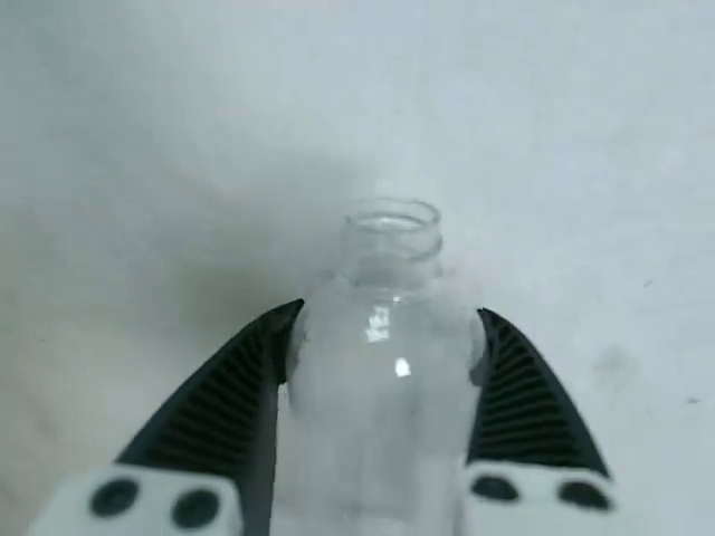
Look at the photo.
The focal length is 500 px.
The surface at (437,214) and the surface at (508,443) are 52 mm apart.
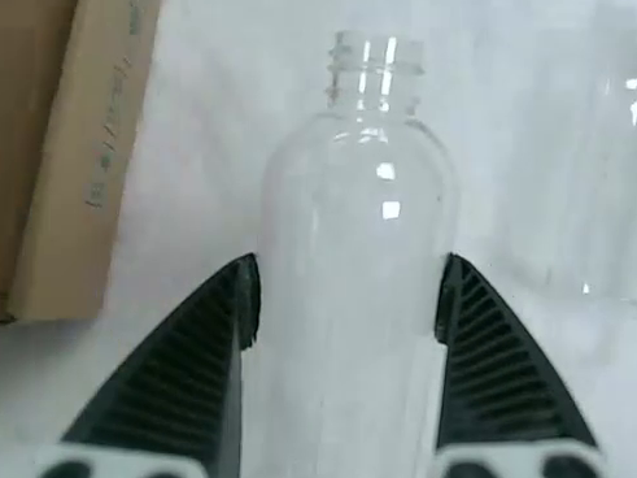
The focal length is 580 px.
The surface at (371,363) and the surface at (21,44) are 168 mm apart.
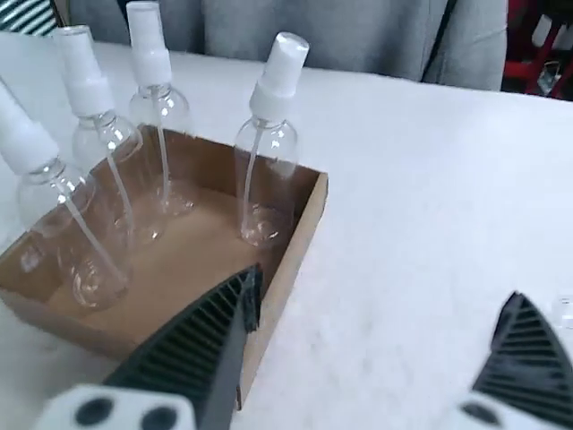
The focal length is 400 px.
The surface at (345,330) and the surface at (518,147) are 316 mm apart.
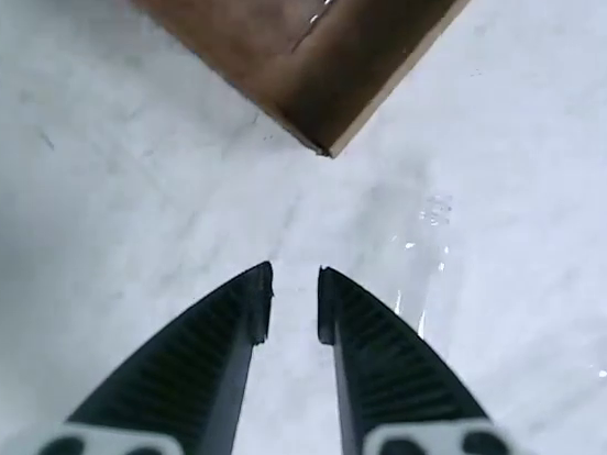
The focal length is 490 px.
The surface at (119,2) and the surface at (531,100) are 194 mm apart.
